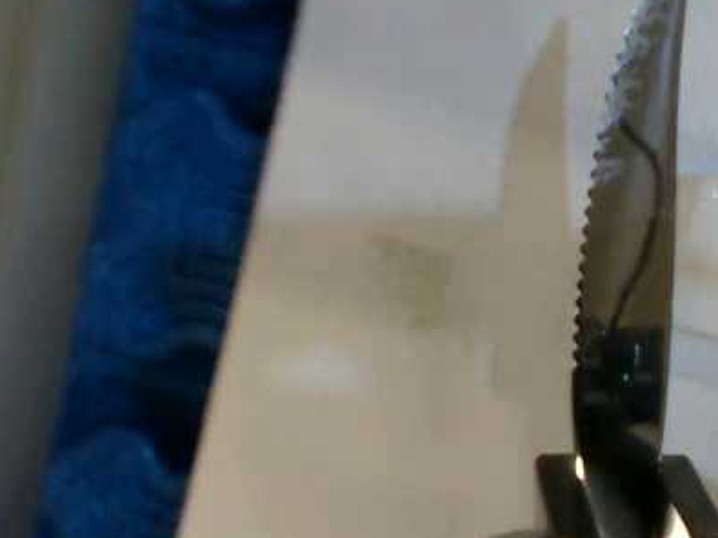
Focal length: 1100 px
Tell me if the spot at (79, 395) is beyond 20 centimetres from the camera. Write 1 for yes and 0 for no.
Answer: 1
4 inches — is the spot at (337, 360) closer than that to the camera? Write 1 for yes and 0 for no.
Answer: 0
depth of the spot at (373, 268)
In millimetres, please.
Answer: Looks like 250 millimetres.
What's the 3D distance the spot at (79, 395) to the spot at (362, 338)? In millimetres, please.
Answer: About 281 millimetres.
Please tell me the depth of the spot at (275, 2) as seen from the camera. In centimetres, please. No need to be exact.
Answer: Estimated at 43 centimetres.
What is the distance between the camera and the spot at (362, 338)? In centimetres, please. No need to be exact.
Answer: It's about 25 centimetres away.
